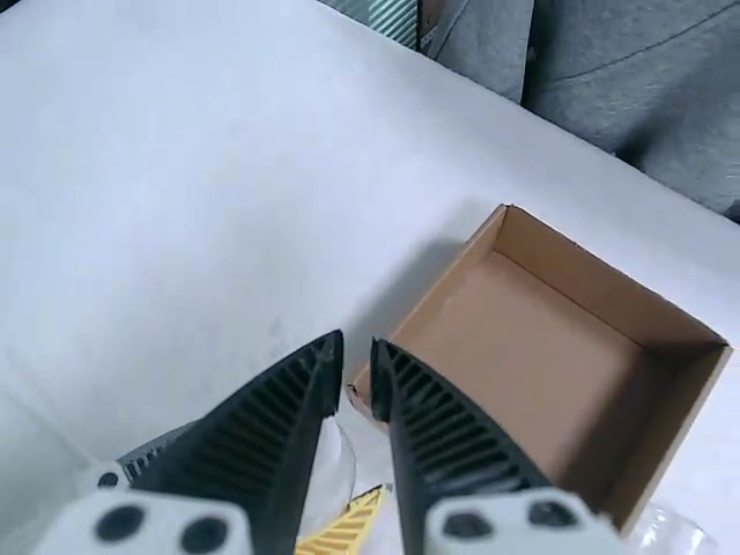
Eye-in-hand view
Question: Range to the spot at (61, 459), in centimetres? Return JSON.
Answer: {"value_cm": 31.2}

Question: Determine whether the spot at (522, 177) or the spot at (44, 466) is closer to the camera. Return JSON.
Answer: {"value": "spot at (44, 466)"}

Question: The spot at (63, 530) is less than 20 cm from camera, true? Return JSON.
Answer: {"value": true}

